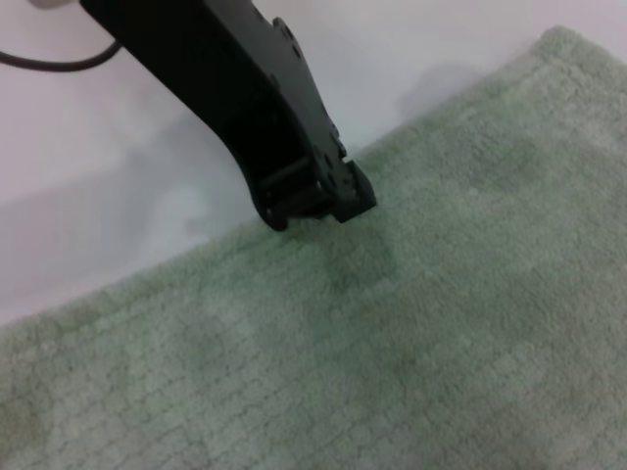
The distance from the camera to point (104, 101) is thirty-three centimetres.
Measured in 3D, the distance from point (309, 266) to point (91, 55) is twenty centimetres.
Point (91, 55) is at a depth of thirty-five centimetres.
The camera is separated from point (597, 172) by twenty-nine centimetres.
